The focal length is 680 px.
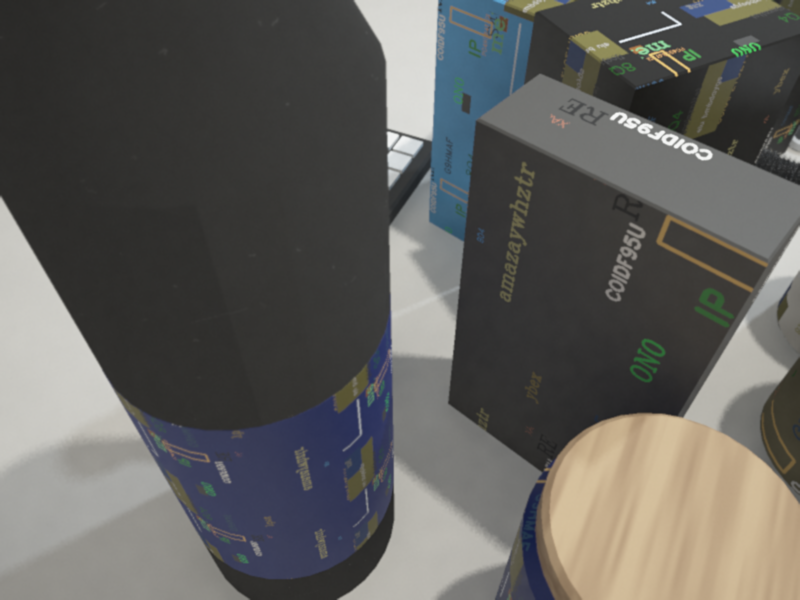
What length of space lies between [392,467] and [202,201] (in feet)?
0.592

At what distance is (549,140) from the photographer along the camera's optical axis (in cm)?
21.9

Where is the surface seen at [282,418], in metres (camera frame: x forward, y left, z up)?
(0.179, 0.031, -0.031)

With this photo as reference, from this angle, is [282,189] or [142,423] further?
[142,423]

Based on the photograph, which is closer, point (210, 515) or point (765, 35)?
point (210, 515)

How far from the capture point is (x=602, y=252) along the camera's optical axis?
8.79 inches

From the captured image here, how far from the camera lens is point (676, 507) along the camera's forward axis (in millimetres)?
194

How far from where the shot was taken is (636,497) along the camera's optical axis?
0.196 metres

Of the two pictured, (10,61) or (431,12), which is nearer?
(10,61)

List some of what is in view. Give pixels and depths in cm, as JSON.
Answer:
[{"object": "box", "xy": [601, 266], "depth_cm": 22.7}]

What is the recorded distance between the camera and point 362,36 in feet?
0.457

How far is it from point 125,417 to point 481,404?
18.6cm

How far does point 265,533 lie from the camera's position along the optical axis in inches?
9.07

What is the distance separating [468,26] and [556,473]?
230mm

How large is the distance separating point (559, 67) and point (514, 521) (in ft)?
0.680

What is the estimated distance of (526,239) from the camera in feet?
0.803

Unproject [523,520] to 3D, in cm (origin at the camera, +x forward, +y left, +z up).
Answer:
(21.2, -3.8, -6.9)

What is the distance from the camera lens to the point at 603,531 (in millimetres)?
190
